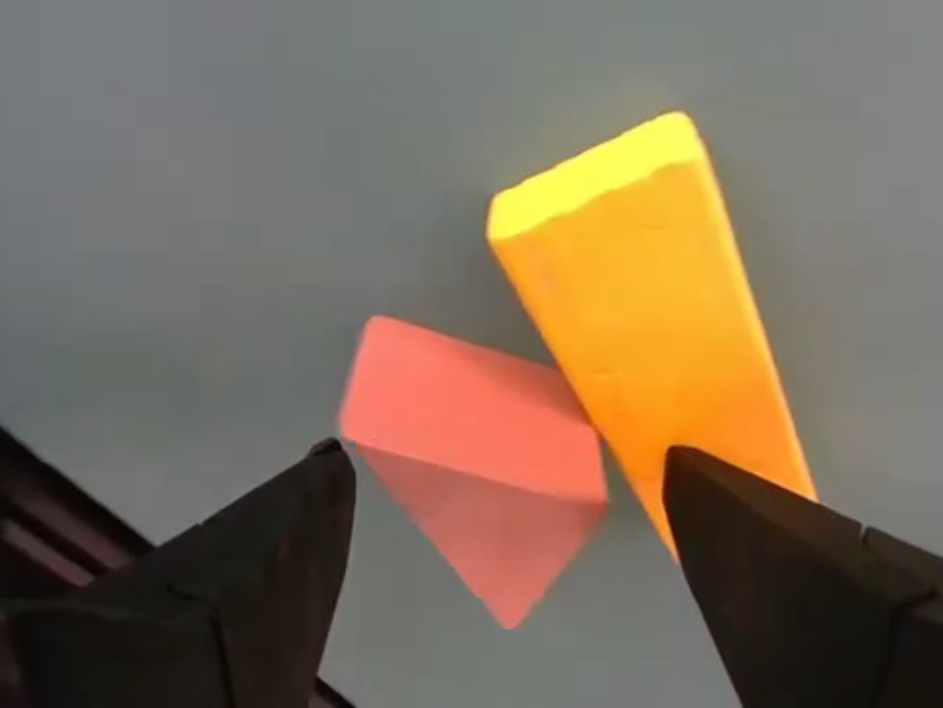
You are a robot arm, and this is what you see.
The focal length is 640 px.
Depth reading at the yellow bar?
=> 9.2 centimeters
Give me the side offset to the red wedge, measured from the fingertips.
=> left: 0.6 centimeters
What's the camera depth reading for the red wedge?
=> 9.8 centimeters
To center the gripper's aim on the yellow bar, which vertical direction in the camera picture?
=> up
